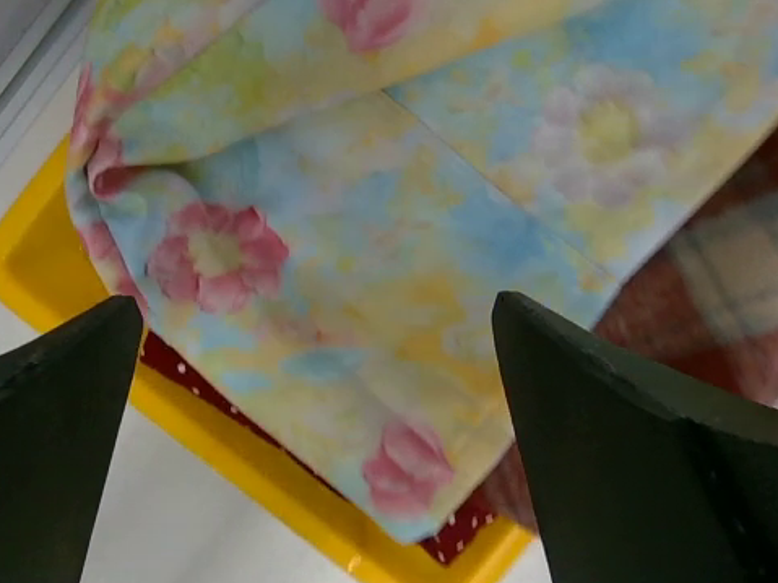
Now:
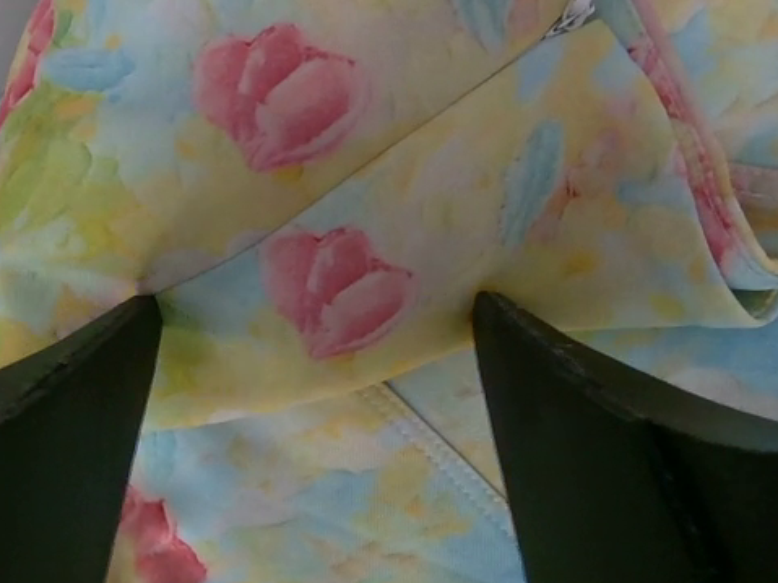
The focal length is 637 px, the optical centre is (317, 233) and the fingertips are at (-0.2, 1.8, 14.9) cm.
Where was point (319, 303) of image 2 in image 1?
[356, 8]
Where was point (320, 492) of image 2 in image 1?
[362, 189]
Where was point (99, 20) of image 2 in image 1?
out of view
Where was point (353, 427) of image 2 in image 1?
[381, 140]
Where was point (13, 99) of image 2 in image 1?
out of view
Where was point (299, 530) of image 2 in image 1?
[350, 217]
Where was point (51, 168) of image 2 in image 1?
out of view
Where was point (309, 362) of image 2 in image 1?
[349, 56]
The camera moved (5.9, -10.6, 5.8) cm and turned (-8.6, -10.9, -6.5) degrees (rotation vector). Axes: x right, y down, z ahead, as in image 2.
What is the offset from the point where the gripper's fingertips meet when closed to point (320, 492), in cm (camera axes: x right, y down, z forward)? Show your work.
In image 1: (362, 189)
Lens distortion: small
With the camera's turn undone = (362, 189) rotated by (8.6, 10.9, 6.5) degrees = (500, 101)
Parallax in y = 101 − 492 = -391 px
Pixels from centre = 101 − 233 = -132 px
Depth = (focal length × move down − pixels from centre × move ahead) / parallax = (637 × (-10.6) − (-132) × 5.8) / (-391) = (-6752.2 − (-765.6)) / (-391) = -5986.6 / (-391) = 15.3 cm
Right of the camera = (x − centre x) × depth / focal length = (320 − 317) × 15.3 / 637 = 0.1 cm
Down from the camera = (y − centre y) × depth / focal length = (492 − 233) × 15.3 / 637 = 6.2 cm
From the fingertips = (right, down, depth) − fingertips = (0.1, 6.2, 15.3) − (-0.2, 1.8, 14.9) = (0.3, 4.4, 0.4) cm
Between the fingers? no
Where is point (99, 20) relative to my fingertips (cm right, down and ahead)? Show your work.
In image 1: out of view, so can't triangulate
Estimated depth ≈ 13.3 cm
Right of the camera = (x − centre x) × depth / focal length = (99 − 317) × 13.3 / 637 = -4.6 cm
Down from the camera = (y − centre y) × depth / focal length = (20 − 233) × 13.3 / 637 = -4.4 cm
From the fingertips = (right, down, depth) − fingertips = (-4.6, -4.4, 13.3) − (-0.2, 1.8, 14.9) = (-4.4, -6.2, -1.6) cm
Between the fingers? no
